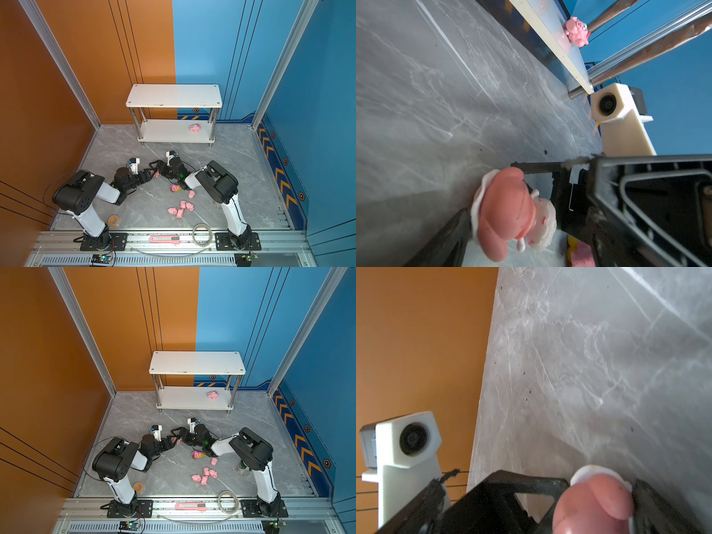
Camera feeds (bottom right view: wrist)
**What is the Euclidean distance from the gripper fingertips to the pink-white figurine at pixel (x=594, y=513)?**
2.8 centimetres away.

